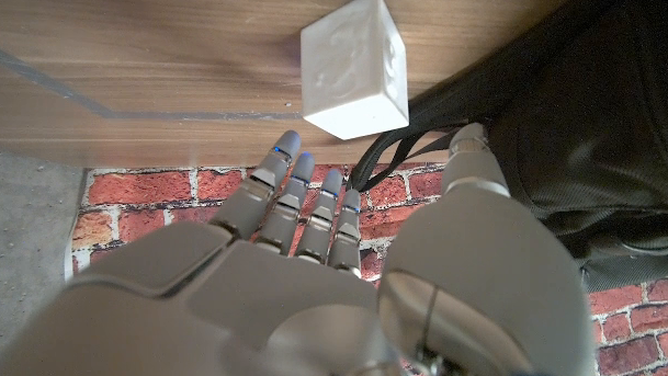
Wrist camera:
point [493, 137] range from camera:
21 centimeters
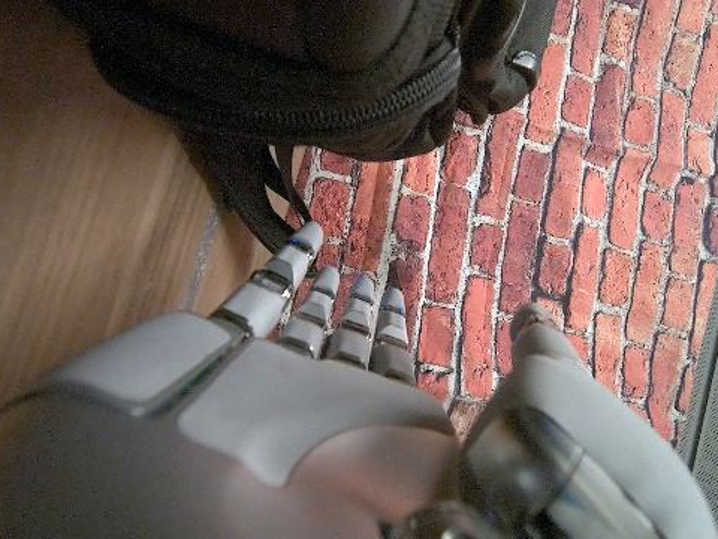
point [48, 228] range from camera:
13 centimeters
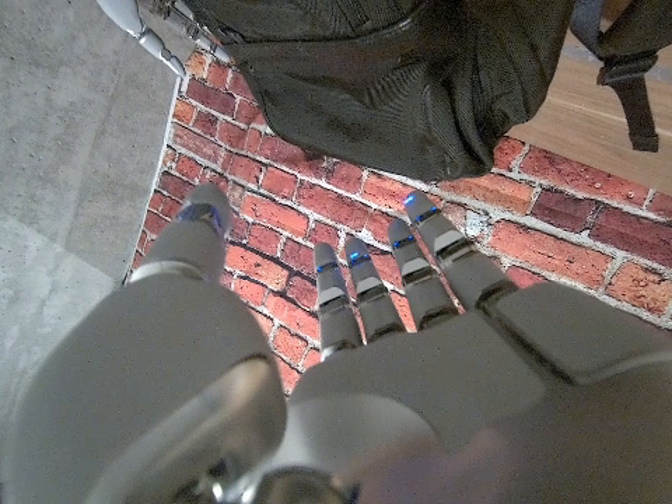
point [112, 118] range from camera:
88 centimeters
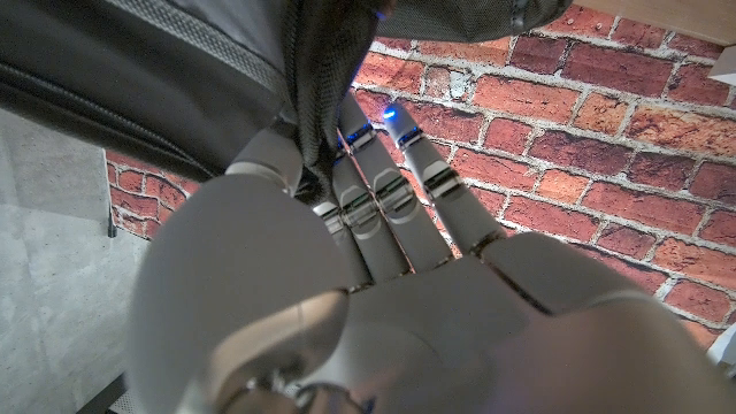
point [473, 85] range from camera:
52 centimeters
